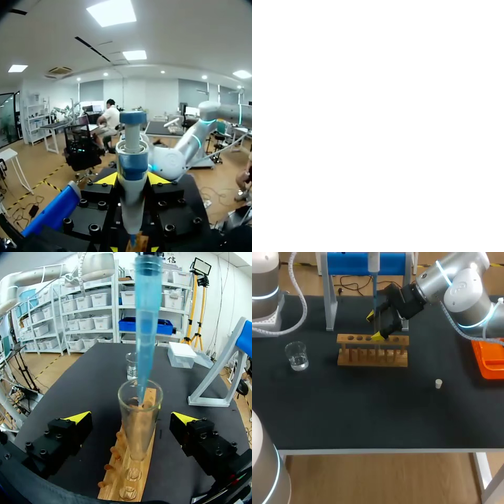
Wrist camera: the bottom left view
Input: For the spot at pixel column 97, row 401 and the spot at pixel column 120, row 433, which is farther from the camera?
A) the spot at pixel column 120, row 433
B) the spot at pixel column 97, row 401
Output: B
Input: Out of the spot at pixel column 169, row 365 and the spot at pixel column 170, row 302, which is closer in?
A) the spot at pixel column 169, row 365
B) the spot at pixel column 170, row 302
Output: A
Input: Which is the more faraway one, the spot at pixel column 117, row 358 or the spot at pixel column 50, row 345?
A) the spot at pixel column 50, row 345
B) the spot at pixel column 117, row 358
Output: A
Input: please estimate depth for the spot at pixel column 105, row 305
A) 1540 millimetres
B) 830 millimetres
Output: A
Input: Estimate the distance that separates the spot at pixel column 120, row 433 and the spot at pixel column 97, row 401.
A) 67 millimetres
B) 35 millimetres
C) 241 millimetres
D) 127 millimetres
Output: D
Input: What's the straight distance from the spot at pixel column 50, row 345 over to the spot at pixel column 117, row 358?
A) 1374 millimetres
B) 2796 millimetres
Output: B
